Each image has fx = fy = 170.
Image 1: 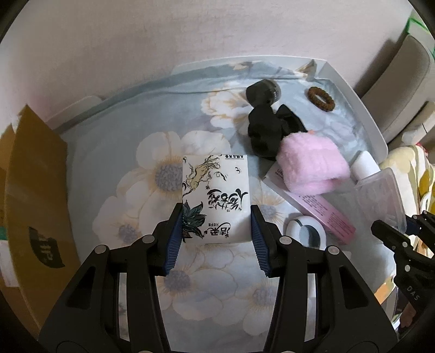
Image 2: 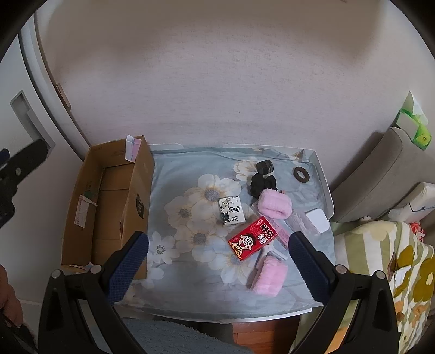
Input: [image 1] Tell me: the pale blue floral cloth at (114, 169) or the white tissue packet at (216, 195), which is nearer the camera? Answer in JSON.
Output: {"result": "white tissue packet"}
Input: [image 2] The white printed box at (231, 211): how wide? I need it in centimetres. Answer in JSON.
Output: {"result_cm": 4.6}
